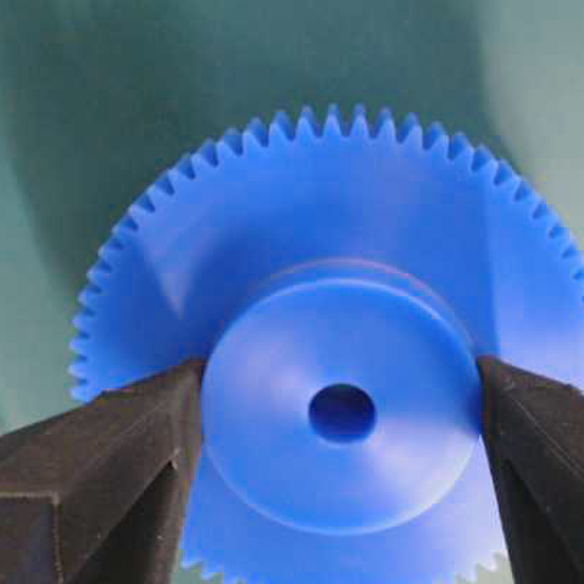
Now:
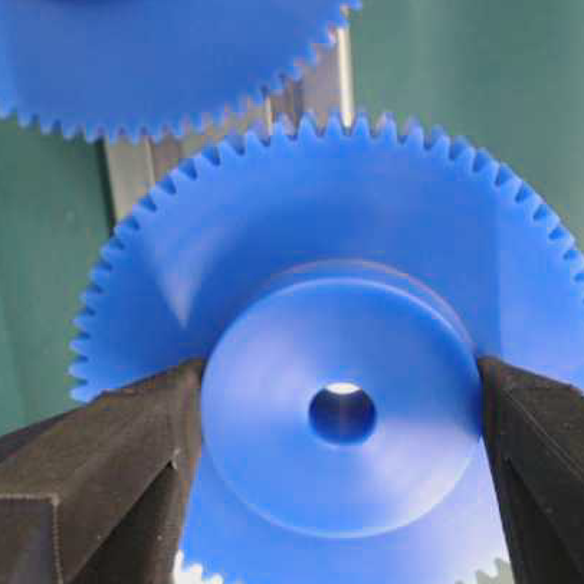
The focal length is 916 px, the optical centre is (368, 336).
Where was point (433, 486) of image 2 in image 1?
moved
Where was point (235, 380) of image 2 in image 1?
moved
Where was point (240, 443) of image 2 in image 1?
moved
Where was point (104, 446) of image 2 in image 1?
on the gripper
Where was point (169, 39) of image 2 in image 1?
out of view
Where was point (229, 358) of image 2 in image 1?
moved
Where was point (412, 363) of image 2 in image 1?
moved
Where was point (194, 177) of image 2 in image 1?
moved
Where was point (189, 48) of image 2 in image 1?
out of view
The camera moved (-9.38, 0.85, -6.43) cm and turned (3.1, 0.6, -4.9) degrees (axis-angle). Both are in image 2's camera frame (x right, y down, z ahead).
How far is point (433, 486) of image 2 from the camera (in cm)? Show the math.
Match in image 1: it moved, so can't triangulate
Depth ≈ 15.1 cm
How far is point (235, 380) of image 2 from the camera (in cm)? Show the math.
Match in image 1: it moved, so can't triangulate
Depth ≈ 14.3 cm
